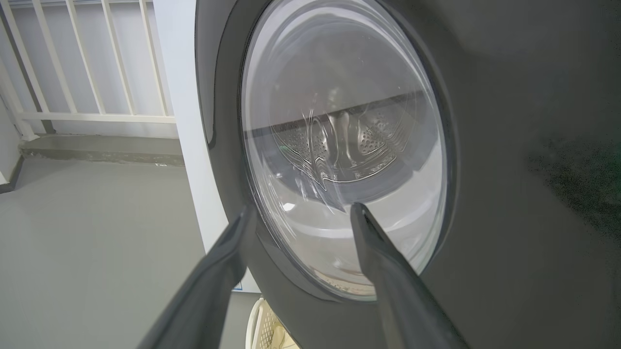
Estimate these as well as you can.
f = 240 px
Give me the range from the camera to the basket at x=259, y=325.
The depth of the basket at x=259, y=325 is 42.0 centimetres.
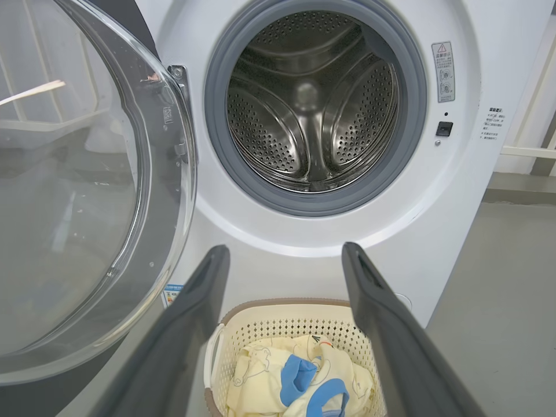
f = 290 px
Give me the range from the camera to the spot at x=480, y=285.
The depth of the spot at x=480, y=285 is 75.5 centimetres.
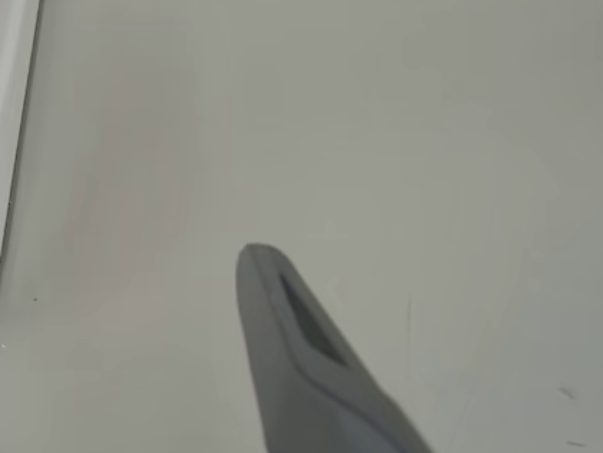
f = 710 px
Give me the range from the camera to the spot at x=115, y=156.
The depth of the spot at x=115, y=156 is 46.2 centimetres.
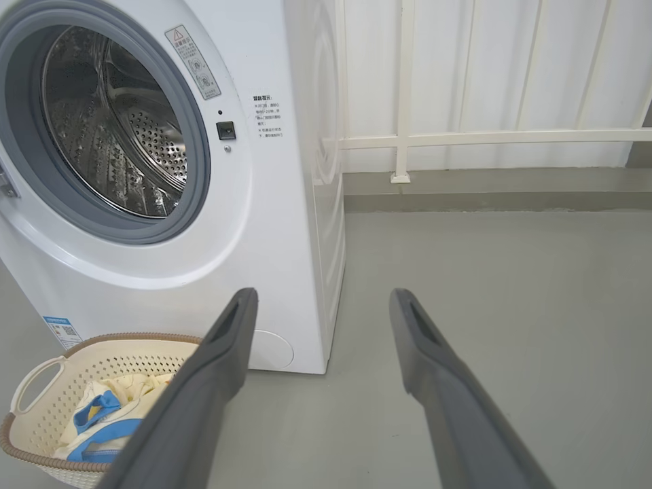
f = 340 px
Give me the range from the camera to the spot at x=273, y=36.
The depth of the spot at x=273, y=36 is 33.3 centimetres.
